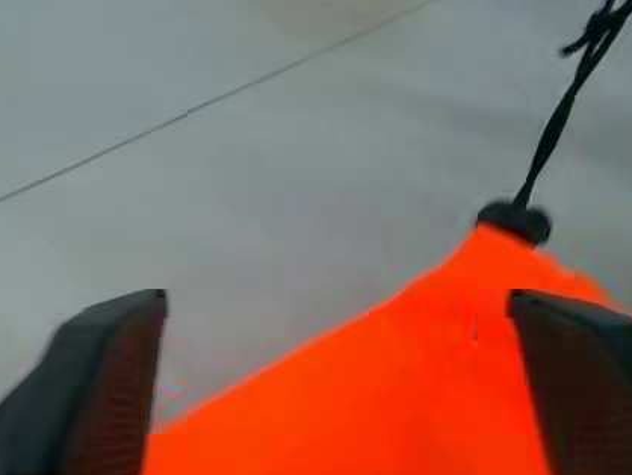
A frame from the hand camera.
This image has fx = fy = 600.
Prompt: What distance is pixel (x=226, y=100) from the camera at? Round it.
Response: about 34 cm

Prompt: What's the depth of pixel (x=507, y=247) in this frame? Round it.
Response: about 23 cm

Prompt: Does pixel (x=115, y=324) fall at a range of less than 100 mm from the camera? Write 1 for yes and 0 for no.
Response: 1

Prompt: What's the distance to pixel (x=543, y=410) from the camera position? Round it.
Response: about 9 cm

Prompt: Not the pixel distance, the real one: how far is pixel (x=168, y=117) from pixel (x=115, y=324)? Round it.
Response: about 26 cm

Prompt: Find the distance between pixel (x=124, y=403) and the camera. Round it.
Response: about 7 cm

